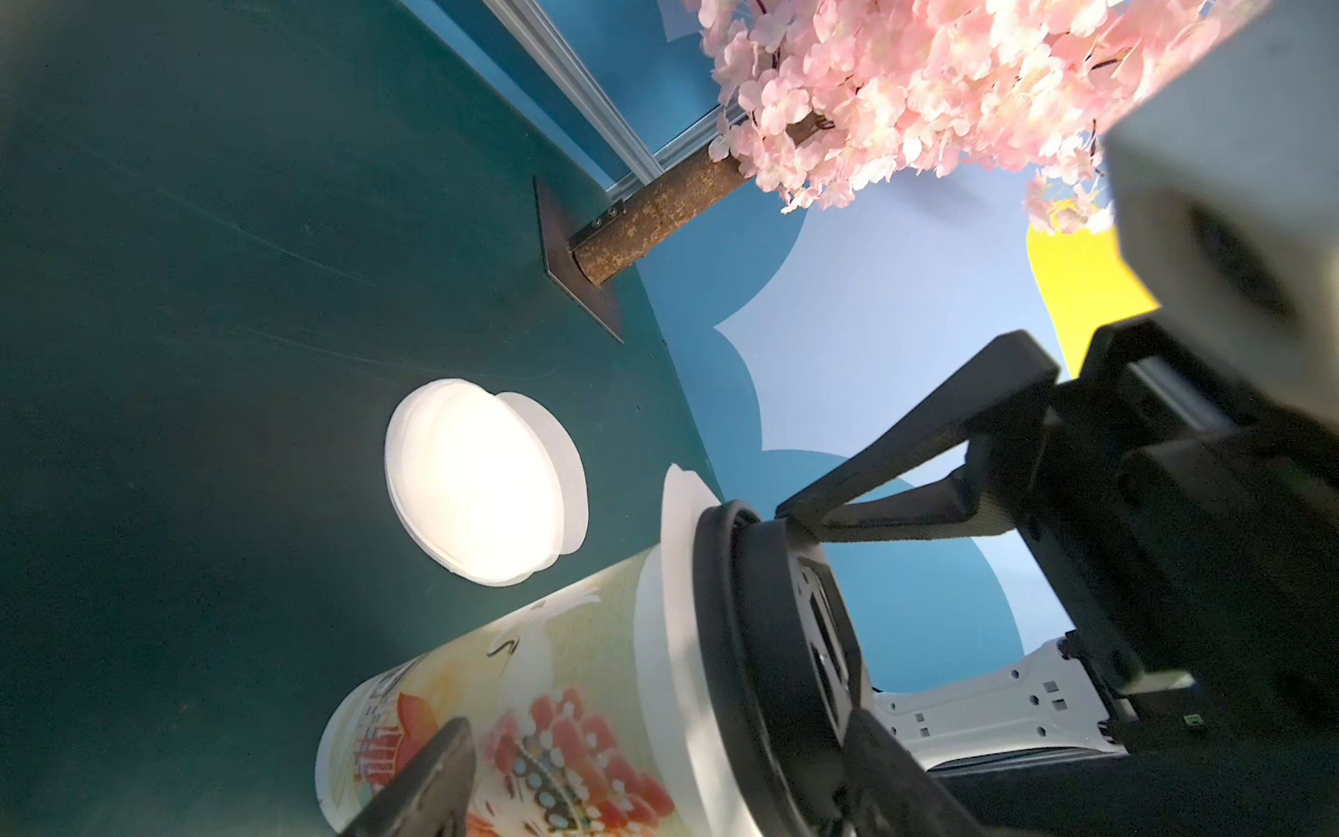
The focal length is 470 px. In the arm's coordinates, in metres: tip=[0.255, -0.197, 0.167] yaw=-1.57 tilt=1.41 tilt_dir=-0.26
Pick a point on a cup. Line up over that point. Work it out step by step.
Cup: at (521, 688)
Spot straight below the gripper: (661, 711)
Offset right in the picture ~ 0.002 m
Offset up in the picture ~ 0.014 m
Picture right, in the arm's axes = (cos(yaw), sin(yaw)) = (cos(-1.57), sin(-1.57)) = (0.001, -1.000)
Picture up, in the arm's axes = (-sin(yaw), cos(yaw)) = (1.000, 0.001)
Move = offset right * picture right + offset up * picture up = 0.002 * (0.001, -1.000) + 0.014 * (1.000, 0.001) = (0.014, -0.002) m
Target = tip + move = (0.255, -0.197) + (0.014, -0.002) = (0.269, -0.199) m
Length of the move = sqrt(0.014**2 + (-0.002)**2) = 0.014 m
Lined up to begin with (within 0.02 m)? 0.014 < 0.02, so yes
